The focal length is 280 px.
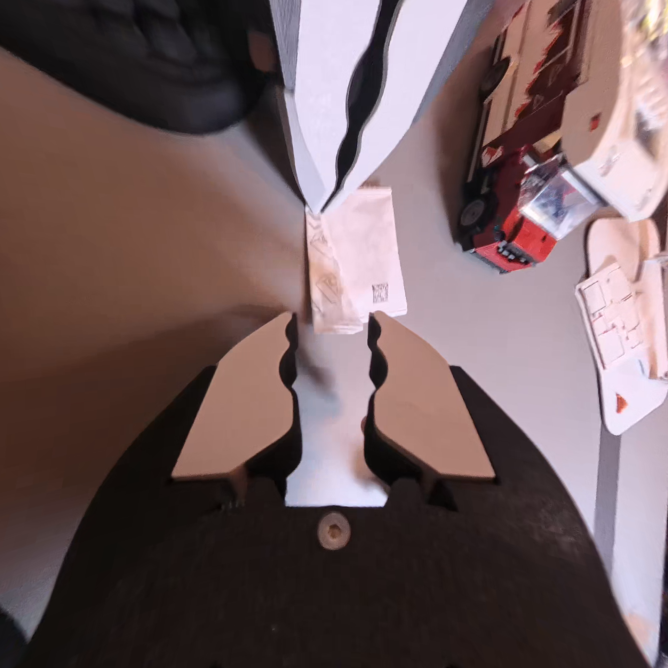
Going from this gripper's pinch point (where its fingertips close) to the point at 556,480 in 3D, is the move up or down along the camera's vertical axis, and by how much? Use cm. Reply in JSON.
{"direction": "down", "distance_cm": 4.0}

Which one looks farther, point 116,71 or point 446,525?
point 116,71

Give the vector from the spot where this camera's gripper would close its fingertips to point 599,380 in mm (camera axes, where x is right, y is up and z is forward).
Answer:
(275, -56, 145)

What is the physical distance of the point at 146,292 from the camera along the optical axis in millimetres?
120

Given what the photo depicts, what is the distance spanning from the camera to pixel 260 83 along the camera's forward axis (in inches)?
5.28

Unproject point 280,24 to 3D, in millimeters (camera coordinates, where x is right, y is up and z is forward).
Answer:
(-16, 93, 84)

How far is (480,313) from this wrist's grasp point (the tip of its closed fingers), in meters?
0.13

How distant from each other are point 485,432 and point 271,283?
11.3 cm

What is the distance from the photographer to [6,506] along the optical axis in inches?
3.98

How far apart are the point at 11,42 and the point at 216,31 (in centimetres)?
7.1

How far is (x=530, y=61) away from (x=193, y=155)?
218 millimetres

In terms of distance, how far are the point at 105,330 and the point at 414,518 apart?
129 mm

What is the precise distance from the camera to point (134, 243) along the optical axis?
0.389ft

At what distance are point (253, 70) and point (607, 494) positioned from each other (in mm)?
468

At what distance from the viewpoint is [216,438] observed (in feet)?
0.23

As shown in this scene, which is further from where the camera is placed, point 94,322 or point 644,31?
point 644,31

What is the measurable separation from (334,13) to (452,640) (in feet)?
0.49

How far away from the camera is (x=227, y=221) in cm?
13.5

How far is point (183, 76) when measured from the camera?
0.11 meters

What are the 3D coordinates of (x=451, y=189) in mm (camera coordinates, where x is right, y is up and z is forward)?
(84, 103, 199)

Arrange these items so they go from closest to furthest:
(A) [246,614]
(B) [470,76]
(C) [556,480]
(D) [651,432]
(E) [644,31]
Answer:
(A) [246,614]
(C) [556,480]
(E) [644,31]
(B) [470,76]
(D) [651,432]

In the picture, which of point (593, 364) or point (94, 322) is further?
point (593, 364)

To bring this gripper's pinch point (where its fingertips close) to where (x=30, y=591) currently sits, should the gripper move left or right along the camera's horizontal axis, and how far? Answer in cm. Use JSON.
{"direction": "left", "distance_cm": 11.2}

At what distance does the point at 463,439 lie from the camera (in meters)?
0.07

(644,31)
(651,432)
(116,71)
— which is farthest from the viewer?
(651,432)

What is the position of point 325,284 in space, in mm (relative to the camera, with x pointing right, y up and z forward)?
(-5, 27, 153)

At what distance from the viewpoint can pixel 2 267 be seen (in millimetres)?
101
